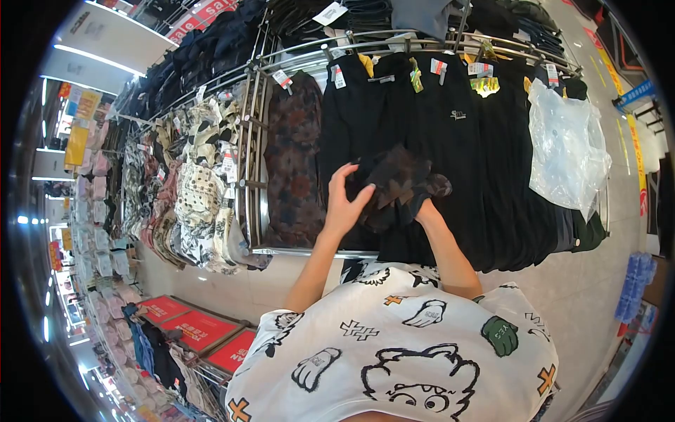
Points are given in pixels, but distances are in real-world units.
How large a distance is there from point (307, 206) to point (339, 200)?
0.345 m

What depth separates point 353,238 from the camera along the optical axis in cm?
68.6

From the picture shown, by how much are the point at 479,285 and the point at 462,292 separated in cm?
4.6

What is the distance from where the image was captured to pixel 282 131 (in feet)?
2.525

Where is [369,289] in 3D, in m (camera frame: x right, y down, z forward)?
(0.049, 0.159, 0.394)

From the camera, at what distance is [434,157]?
0.621 metres

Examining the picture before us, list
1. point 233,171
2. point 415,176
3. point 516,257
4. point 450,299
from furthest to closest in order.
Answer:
point 233,171
point 516,257
point 415,176
point 450,299

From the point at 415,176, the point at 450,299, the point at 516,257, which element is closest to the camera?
the point at 450,299

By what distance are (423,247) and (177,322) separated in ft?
7.074

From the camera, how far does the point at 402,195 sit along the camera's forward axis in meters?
0.403

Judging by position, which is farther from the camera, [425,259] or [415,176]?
[425,259]

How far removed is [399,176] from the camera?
0.401 meters

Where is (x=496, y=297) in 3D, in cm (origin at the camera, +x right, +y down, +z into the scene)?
(27.7, 16.4, 29.6)

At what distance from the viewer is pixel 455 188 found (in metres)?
0.594

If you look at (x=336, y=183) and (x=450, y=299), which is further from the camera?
(x=336, y=183)

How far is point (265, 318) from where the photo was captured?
372 mm

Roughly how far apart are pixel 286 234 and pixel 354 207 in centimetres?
41.8

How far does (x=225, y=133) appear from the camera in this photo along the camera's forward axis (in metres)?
0.704

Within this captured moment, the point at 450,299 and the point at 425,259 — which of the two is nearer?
the point at 450,299

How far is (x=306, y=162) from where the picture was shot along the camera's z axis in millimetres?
756

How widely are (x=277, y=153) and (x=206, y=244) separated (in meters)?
0.441

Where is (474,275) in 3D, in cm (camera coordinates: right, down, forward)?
(26.8, 14.2, 37.2)

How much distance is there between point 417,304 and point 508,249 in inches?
14.99
